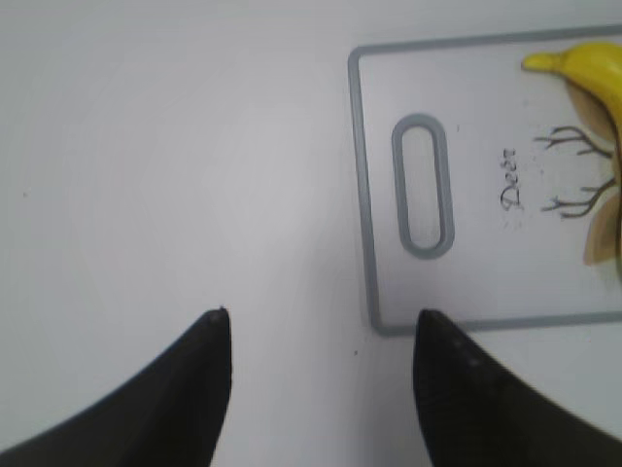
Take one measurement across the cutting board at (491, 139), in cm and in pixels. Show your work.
Real span ≈ 21.2 cm
Edges: (484, 37), (506, 326)
Span in the image = √((506 − 484)² + (326 − 37)²) = 290 px
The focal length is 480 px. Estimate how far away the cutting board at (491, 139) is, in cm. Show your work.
Distance from the camera = focal length × real span / span in the image = 480 × 21.2 / 290 = 35.1 cm
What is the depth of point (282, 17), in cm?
36.3
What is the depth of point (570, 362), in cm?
35.8
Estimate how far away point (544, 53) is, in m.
0.350
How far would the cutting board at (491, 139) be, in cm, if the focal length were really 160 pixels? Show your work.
Distance from the camera = focal length × real span / span in the image = 160 × 21.2 / 290 = 11.7 cm
